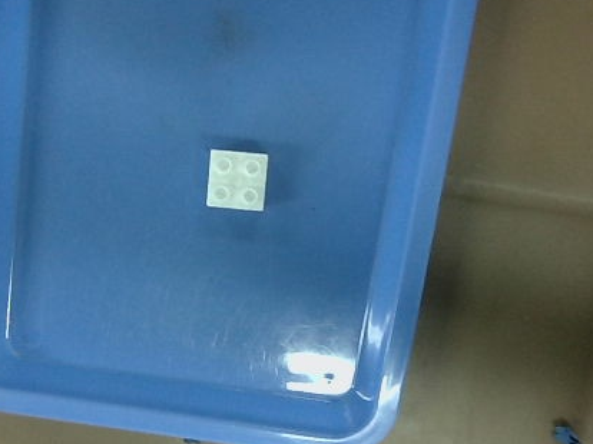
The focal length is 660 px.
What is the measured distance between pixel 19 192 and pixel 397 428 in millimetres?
276

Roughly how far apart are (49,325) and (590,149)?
345mm

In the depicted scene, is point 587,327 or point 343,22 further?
point 587,327

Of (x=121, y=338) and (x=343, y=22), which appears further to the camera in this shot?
(x=121, y=338)

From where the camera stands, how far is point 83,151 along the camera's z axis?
0.396 meters

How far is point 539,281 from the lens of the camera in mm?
406

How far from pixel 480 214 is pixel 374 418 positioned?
0.450 ft

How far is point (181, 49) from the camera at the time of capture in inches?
15.24

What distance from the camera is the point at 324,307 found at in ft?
1.337

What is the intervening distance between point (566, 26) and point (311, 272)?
0.670ft

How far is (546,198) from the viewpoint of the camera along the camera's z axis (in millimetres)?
399

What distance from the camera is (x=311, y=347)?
41.1 centimetres

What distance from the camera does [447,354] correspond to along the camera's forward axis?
412 millimetres

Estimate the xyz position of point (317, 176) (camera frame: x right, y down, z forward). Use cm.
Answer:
(1.2, -2.7, 39.7)

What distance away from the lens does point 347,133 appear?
0.393 m

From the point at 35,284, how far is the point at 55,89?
0.390 feet

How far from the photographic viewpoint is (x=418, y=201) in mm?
370

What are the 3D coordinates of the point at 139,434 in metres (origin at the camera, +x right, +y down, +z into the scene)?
(-0.101, 0.138, 0.421)

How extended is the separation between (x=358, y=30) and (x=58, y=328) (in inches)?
10.08

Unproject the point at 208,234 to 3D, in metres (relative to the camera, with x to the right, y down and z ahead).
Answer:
(-0.054, 0.007, 0.402)
